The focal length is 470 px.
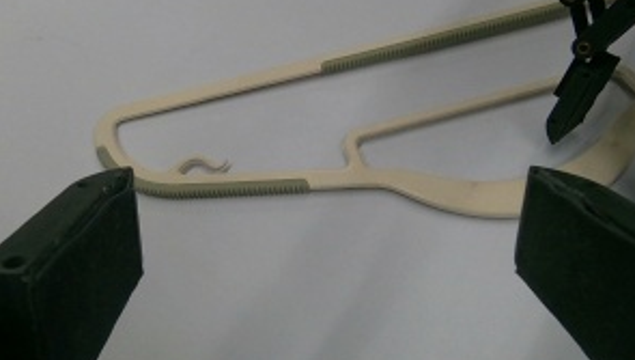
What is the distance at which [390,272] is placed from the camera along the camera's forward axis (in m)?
0.201

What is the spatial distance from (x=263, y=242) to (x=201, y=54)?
141 millimetres

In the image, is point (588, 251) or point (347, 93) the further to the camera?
point (347, 93)

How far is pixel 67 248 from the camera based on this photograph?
0.069 m

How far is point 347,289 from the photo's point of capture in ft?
0.650

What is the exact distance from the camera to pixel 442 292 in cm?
19.6

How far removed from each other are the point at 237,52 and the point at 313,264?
0.150m

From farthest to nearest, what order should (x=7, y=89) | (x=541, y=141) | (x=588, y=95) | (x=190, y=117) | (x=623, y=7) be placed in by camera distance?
(x=7, y=89) → (x=190, y=117) → (x=541, y=141) → (x=588, y=95) → (x=623, y=7)

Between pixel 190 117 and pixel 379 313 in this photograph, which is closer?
pixel 379 313

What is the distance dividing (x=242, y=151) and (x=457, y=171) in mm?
107

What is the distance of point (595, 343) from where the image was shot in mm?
81

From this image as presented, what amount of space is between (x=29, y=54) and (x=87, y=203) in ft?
0.944

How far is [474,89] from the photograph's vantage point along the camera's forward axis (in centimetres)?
25.7

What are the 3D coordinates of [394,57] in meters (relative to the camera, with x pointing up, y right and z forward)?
(0.072, 0.044, 0.273)

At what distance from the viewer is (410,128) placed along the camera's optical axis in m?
0.245

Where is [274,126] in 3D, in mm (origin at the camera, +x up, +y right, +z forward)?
(29, -24, 251)

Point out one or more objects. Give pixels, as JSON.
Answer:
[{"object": "hanger", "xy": [459, 195]}]

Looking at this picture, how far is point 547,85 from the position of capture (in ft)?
0.826
